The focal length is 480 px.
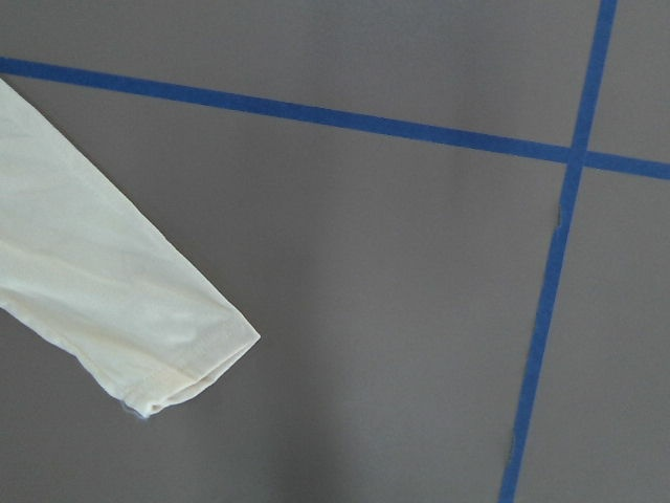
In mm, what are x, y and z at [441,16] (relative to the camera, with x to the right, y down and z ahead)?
(64, -142, 294)

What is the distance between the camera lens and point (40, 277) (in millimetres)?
315

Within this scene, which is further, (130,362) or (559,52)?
(130,362)

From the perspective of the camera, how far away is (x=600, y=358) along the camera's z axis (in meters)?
0.313

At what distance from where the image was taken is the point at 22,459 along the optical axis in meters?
0.331

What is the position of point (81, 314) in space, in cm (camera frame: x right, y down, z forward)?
(-16.7, 4.2, 31.6)

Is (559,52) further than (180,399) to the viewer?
No

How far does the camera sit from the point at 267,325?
0.317m

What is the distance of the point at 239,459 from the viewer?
327 mm

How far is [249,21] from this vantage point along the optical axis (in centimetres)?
29.8

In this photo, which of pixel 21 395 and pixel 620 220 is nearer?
pixel 620 220

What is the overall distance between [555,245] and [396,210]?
103 mm

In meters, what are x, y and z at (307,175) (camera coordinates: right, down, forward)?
(-0.018, -0.047, 0.306)

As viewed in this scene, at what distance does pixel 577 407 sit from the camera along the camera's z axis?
0.317m

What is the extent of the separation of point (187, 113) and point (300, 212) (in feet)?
0.308

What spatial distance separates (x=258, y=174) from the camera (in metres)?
0.307

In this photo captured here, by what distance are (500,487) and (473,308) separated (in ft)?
0.406

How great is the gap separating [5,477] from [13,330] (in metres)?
0.105

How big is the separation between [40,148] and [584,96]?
34.2 centimetres

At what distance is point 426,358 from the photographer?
31.6 cm

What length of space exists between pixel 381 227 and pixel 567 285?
4.90 inches
